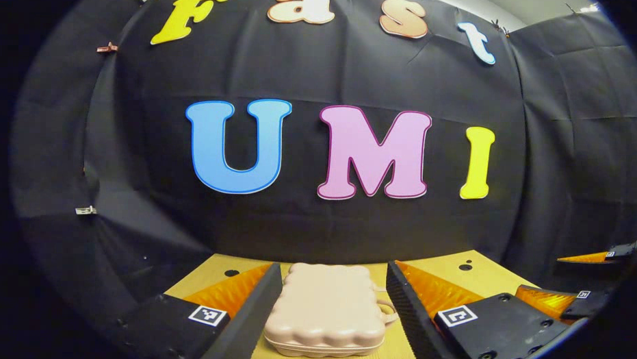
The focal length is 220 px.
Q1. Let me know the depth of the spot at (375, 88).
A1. 61.0 cm

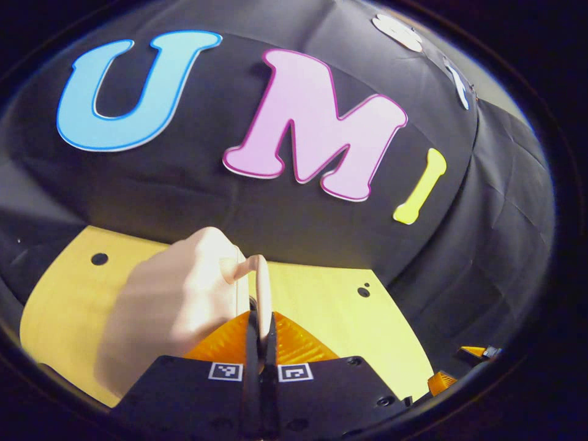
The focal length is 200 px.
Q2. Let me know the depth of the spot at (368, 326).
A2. 50.6 cm

